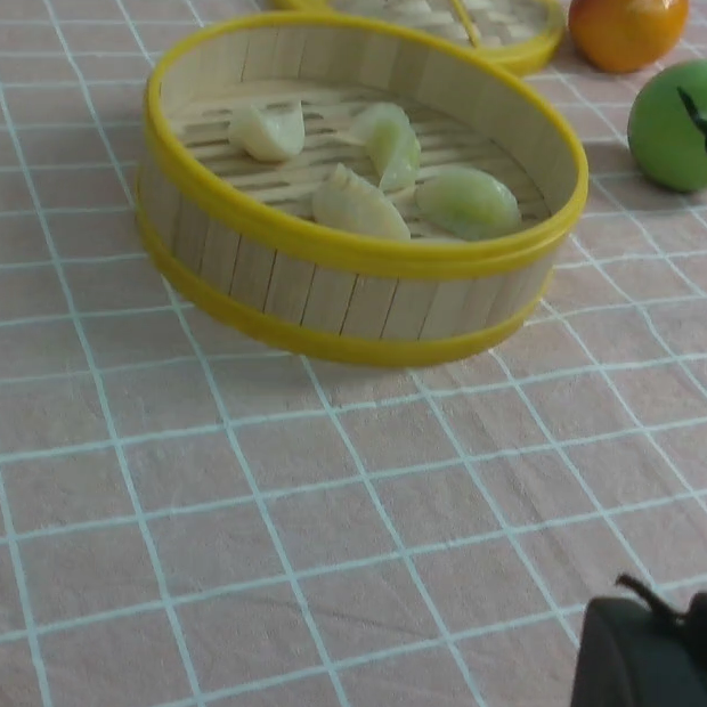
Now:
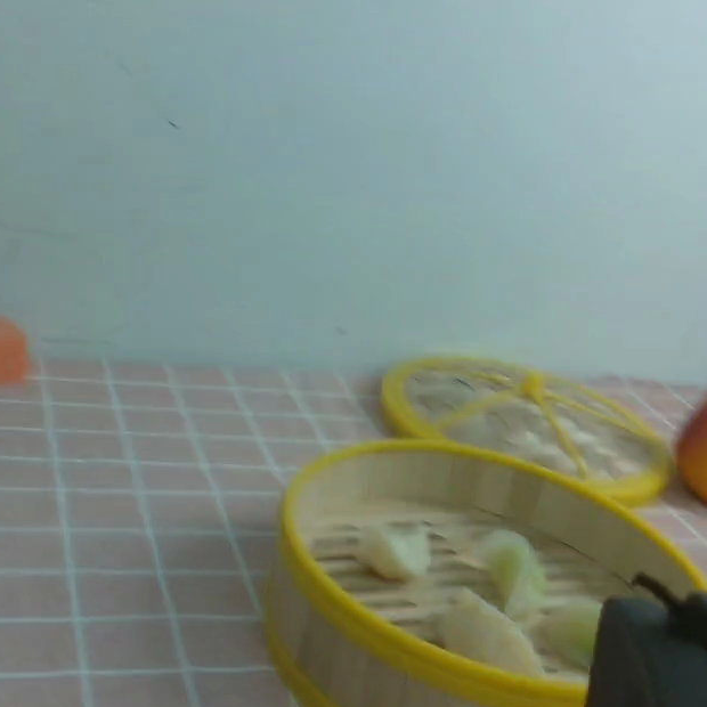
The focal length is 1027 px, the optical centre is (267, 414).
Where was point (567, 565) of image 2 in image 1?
[445, 135]
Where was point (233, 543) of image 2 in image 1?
[102, 134]
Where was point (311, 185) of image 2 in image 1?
out of view
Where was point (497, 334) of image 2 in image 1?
out of view
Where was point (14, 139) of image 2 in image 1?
out of view
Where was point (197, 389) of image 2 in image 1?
out of view
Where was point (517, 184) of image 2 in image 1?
out of view
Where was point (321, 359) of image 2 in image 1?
out of view
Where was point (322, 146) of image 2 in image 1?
out of view
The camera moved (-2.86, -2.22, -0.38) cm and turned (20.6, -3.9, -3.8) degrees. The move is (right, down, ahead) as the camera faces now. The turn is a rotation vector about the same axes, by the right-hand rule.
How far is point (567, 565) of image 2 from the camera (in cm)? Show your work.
Same point in image 1: (445, 135)
Lens distortion: small
With the camera's turn undone = (445, 135) rotated by (-20.6, 3.9, 3.8) degrees = (518, 524)
Disparity in x = 518 - 567 = -49 px
Pixels from centre = 518 - 267 = 251 px
Depth = (focal length * move right - pixels from centre * move ahead) / disparity = (1027 * (-2.86) - 251 * (-0.38)) / (-49) = (-2937.22 - (-95.38)) / (-49) = -2841.84 / (-49) = 58.0 cm
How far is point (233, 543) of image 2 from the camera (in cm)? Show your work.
Same point in image 1: (102, 134)
Lens distortion: small
With the camera's turn undone = (102, 134) rotated by (-20.6, 3.9, 3.8) degrees = (184, 503)
Disparity in x = 184 - 233 = -49 px
Pixels from centre = 184 - 267 = -83 px
Depth = (focal length * move right - pixels from centre * move ahead) / disparity = (1027 * (-2.86) - (-83) * (-0.38)) / (-49) = (-2937.22 - 31.54) / (-49) = -2968.76 / (-49) = 60.6 cm
